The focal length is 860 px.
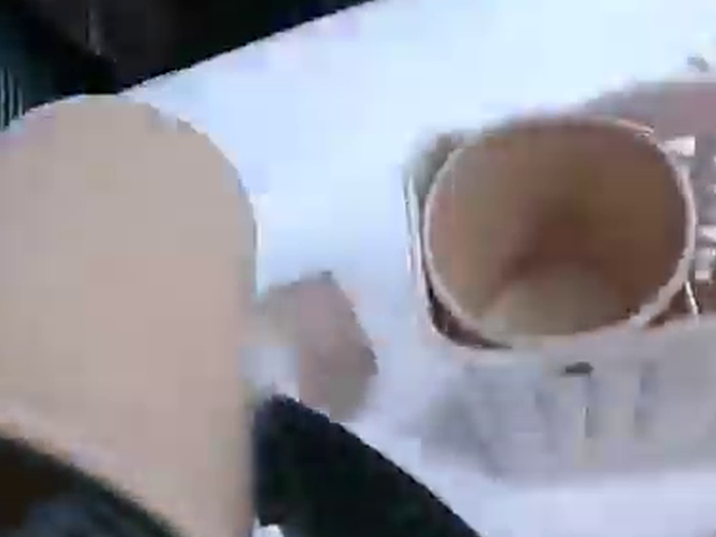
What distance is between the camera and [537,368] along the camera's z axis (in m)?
0.237

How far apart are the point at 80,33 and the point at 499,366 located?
1052 millimetres

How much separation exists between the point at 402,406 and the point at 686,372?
16.5 cm

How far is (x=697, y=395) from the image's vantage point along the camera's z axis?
27.4 cm

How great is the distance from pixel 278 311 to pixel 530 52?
20.9cm

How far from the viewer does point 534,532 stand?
1.175ft

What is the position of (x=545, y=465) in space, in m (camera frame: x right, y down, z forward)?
(0.073, 0.077, 0.345)

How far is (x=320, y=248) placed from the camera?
44.5cm

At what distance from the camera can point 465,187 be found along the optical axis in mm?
255

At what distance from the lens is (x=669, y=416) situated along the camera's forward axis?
0.956 feet

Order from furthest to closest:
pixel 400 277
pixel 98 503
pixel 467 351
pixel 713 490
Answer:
1. pixel 400 277
2. pixel 713 490
3. pixel 467 351
4. pixel 98 503

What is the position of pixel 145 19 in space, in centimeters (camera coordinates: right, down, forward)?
(-31.1, -36.5, 124.2)

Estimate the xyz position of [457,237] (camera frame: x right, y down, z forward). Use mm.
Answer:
(30, -9, 261)

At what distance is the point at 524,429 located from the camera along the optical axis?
0.297m

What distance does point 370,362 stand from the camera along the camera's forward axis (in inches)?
14.37

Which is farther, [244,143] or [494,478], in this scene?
[244,143]

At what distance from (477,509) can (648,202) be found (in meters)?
0.170

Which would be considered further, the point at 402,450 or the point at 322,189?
the point at 322,189

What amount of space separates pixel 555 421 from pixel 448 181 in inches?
3.68

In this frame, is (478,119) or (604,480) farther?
(478,119)

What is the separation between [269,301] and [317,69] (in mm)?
186

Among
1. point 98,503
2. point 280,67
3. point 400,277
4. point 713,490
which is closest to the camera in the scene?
point 98,503

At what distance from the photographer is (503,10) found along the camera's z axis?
1.579 ft
